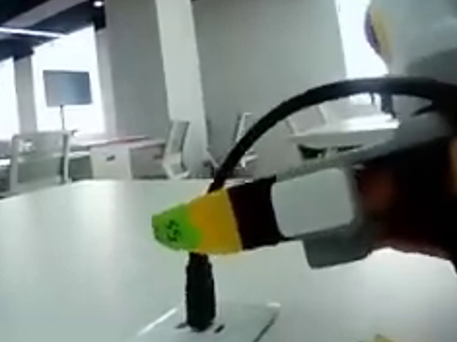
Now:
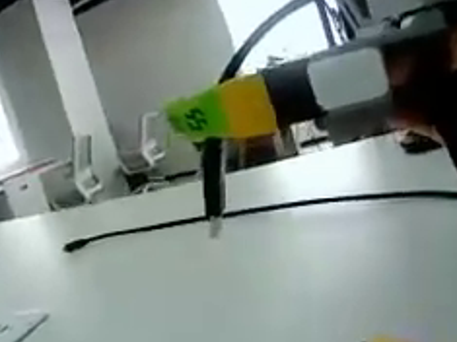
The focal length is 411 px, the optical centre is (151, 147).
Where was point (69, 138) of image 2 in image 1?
[165, 120]
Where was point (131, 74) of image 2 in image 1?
[236, 71]
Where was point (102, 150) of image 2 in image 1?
[195, 139]
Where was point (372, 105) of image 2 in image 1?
moved
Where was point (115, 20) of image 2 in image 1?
[231, 12]
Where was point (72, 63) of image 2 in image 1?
[182, 46]
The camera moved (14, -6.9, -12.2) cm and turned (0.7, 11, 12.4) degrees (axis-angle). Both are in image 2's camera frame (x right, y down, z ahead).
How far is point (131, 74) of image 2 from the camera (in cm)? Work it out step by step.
Match in image 1: (236, 71)
Lens distortion: small
With the camera's turn undone = (236, 71) rotated by (-0.7, -11, -12.4) degrees = (139, 70)
Parallax in x = 139 − 131 = 8 px, too small to triangulate
Depth ≈ 550.6 cm
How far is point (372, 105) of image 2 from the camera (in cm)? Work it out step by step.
Match in image 1: it moved, so can't triangulate
Depth ≈ 15.9 cm
